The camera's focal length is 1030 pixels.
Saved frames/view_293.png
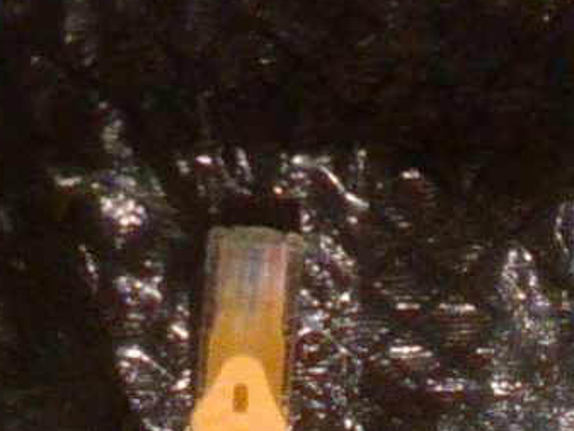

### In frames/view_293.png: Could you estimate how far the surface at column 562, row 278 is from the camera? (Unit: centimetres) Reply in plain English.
The distance from the camera to the surface at column 562, row 278 is 13.1 cm.

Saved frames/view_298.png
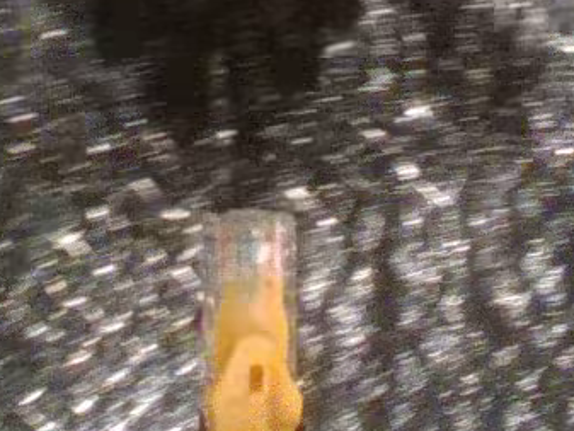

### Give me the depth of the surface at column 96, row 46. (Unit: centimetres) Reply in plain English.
From where the picture was taken, the surface at column 96, row 46 is about 16.8 cm away.

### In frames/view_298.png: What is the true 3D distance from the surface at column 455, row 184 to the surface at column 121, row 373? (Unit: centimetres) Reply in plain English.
The surface at column 121, row 373 lies at a distance from the surface at column 455, row 184 of about 7.2 cm.

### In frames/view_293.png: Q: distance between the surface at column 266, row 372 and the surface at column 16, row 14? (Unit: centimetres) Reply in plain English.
The distance separating the surface at column 266, row 372 and the surface at column 16, row 14 is roughly 4.9 cm.

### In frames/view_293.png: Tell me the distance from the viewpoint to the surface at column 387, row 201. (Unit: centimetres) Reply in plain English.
The surface at column 387, row 201 sits 12.4 cm from the camera.

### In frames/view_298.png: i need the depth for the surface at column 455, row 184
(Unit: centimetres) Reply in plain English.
The camera sees the surface at column 455, row 184 at a depth of 18.8 cm.

